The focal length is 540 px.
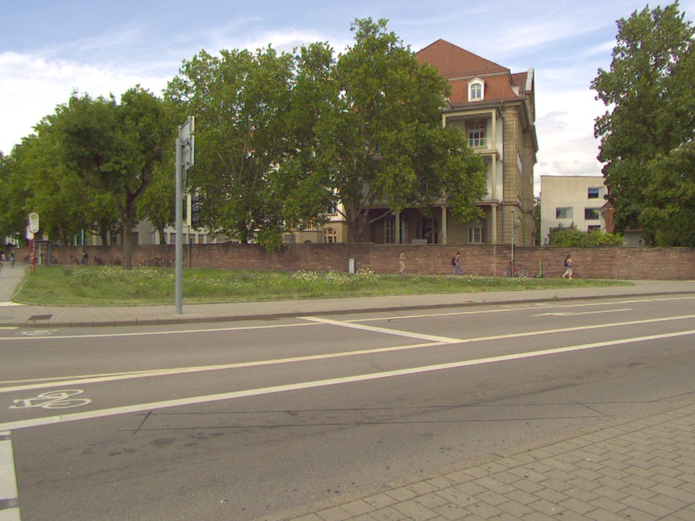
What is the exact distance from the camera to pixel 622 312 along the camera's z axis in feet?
50.9

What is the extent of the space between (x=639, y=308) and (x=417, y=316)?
719 cm

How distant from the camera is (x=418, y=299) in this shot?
18.5 m

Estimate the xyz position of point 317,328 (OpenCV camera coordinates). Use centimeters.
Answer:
(-67, 143, 1186)

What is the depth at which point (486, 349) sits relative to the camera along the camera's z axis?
9.14 metres

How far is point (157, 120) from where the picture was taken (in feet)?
104

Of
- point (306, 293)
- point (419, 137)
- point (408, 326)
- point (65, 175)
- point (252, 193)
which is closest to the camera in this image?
point (408, 326)

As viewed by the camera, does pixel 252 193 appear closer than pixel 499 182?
Yes

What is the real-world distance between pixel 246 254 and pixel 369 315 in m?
34.7

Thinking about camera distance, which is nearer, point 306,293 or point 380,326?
point 380,326

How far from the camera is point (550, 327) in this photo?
470 inches

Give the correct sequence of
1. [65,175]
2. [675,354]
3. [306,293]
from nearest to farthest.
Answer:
1. [675,354]
2. [306,293]
3. [65,175]

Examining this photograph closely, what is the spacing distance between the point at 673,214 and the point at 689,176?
12.3ft

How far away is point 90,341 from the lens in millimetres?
9772

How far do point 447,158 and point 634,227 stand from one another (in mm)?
45906

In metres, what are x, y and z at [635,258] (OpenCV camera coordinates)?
(20.48, -0.20, 40.08)

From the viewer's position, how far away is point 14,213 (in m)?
61.9

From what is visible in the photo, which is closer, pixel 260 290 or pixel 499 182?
pixel 260 290

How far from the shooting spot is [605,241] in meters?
40.5

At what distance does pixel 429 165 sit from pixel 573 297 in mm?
26166

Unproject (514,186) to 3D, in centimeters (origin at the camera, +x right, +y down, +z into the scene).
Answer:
(1666, -718, 5557)

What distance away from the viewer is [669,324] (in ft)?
41.4

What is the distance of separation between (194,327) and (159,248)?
4421 centimetres
